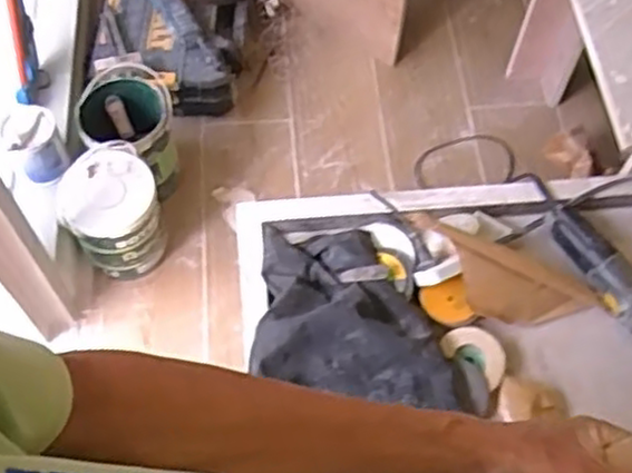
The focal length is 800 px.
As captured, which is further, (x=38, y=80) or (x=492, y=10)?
(x=492, y=10)

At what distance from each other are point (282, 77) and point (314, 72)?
0.383 ft

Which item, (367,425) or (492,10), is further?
(492,10)

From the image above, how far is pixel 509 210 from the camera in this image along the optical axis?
1257mm

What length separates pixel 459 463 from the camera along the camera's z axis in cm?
50.3

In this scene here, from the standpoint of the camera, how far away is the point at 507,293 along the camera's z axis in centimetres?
114.6

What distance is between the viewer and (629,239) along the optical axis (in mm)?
1247

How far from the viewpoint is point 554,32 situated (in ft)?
5.749

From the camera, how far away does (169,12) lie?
5.752ft

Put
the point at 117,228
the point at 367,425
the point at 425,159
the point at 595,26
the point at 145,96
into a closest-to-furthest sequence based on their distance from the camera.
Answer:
1. the point at 367,425
2. the point at 595,26
3. the point at 117,228
4. the point at 145,96
5. the point at 425,159

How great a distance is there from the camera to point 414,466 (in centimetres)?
50.0

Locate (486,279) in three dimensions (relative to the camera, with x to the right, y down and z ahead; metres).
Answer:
(0.245, 0.062, 1.147)

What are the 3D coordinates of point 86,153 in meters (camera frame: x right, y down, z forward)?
(-0.427, -0.156, 1.473)

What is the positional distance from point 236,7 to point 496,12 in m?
0.684

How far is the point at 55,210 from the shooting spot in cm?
147.1

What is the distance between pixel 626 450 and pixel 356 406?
0.176m

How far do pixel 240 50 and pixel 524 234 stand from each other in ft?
2.989

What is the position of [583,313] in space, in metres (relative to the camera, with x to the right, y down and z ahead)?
(0.401, 0.115, 1.199)

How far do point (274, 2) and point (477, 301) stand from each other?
1.069m

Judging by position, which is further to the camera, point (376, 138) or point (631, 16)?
point (376, 138)

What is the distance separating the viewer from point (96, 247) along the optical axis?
57.75 inches

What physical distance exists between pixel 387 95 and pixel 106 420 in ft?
5.161

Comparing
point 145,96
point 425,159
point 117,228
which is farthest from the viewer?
point 425,159
